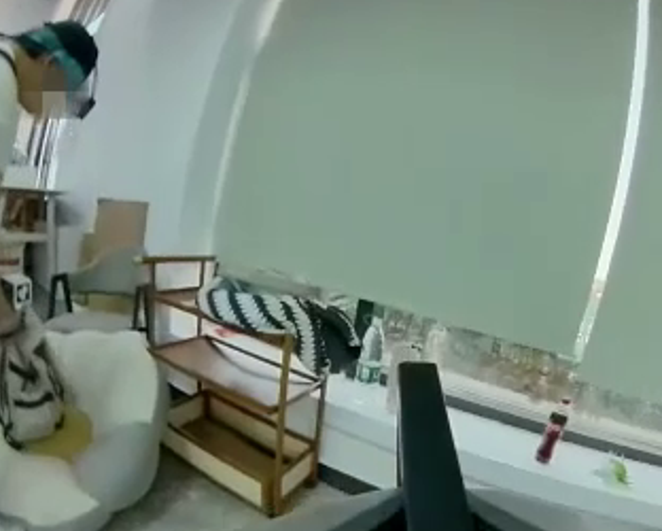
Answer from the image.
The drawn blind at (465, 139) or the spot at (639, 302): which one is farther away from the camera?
drawn blind at (465, 139)
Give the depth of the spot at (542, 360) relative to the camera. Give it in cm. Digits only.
104.8
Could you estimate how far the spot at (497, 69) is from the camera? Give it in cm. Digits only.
105.6
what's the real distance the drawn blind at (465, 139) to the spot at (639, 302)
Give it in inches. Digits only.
34.1
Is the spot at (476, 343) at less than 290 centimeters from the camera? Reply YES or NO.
YES.
